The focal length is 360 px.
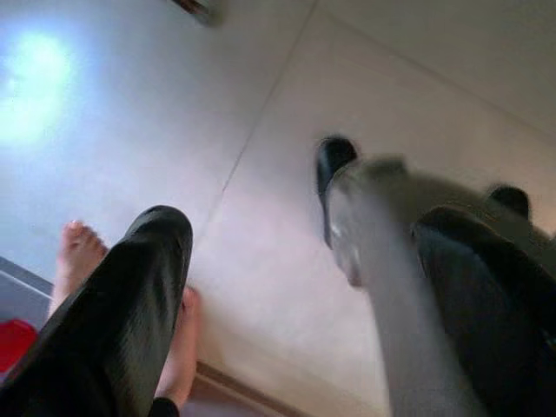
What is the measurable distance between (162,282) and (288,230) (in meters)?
0.55

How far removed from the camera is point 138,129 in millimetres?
597

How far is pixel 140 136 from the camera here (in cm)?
60.0

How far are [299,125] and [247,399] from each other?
543 millimetres

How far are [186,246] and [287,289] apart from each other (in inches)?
22.26

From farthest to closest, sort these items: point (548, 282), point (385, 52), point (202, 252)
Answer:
1. point (202, 252)
2. point (385, 52)
3. point (548, 282)

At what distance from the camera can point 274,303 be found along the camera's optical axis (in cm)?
65.2

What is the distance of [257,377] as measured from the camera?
68.7 centimetres

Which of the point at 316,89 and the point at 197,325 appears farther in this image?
the point at 197,325

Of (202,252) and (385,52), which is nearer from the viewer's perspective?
(385,52)

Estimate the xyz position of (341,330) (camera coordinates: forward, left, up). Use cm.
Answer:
(65.7, -11.7, -23.3)

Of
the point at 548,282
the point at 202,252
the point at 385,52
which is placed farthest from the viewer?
the point at 202,252

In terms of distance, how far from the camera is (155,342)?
0.07 meters

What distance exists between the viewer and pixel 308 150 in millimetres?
590

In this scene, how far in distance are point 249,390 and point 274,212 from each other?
37.1 cm

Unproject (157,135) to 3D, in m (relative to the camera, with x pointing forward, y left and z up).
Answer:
(0.598, 0.211, 0.125)

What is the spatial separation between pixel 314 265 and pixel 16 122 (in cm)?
58.7

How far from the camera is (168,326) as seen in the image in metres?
0.08

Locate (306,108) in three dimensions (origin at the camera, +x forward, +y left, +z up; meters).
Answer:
(0.574, -0.043, 0.165)

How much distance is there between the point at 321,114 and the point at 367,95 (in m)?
0.08

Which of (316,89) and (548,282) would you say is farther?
(316,89)

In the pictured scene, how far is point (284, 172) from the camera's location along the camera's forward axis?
0.60 m

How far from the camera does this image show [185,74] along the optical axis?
0.57 metres
